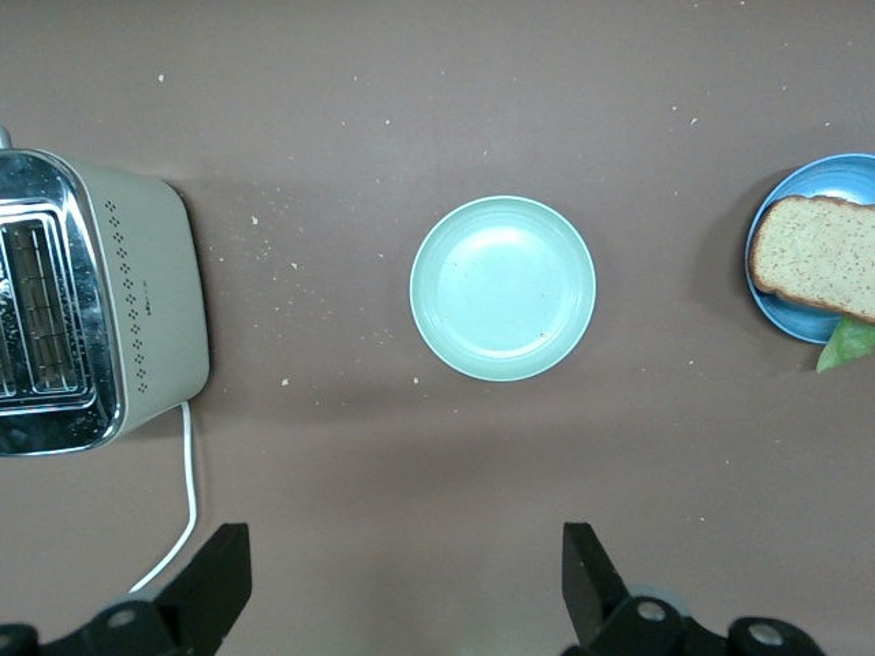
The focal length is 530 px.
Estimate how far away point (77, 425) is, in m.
0.435
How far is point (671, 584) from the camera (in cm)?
63.7
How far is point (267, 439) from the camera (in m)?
0.622
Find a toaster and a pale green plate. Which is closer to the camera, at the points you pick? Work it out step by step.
Toaster: at (96, 321), depth ≈ 42.2 cm
Pale green plate: at (502, 287), depth ≈ 58.2 cm
Compare the depths: 42.2 < 58.2
Answer: toaster
